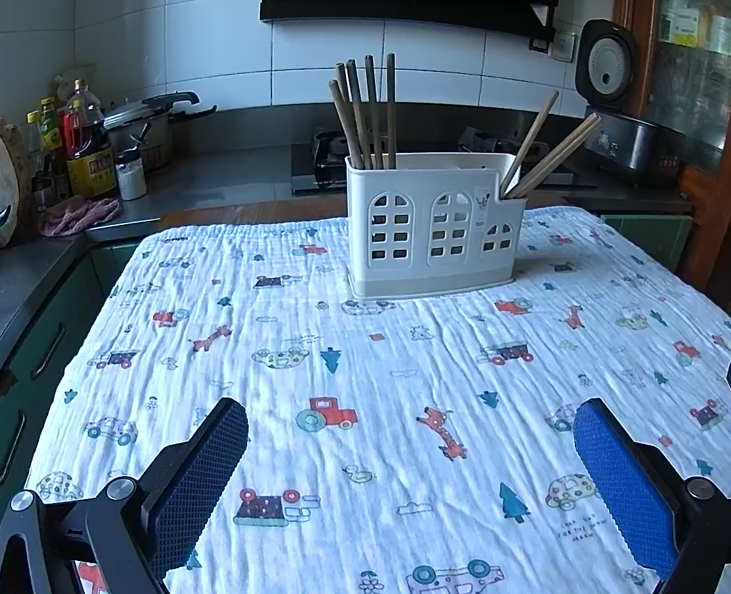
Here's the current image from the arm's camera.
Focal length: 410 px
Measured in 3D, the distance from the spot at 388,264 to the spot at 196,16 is 104cm.
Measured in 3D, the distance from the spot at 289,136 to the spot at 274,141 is 5cm.
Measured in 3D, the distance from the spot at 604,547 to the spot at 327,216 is 58cm.
